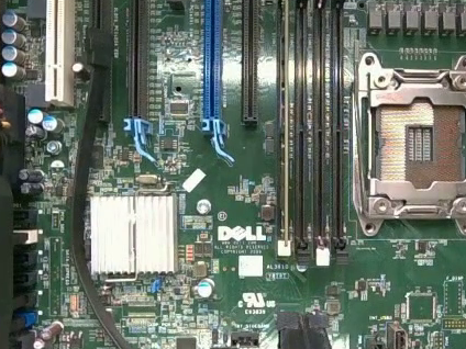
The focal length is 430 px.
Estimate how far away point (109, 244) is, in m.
0.23
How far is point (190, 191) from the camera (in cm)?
24.0
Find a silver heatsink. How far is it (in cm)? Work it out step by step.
Pixel: (134, 227)
Opposite edges: (92, 235), (176, 234)
Apparent size = sqrt((176 - 92)^2 + (235 - 234)^2) = 84 px
True size: about 4.6 cm
Depth = focal length * true size / apparent size = 430 * 4.6 / 84 = 23.5 cm
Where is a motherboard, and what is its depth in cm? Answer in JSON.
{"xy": [335, 128], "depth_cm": 23.9}
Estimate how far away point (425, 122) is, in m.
0.24
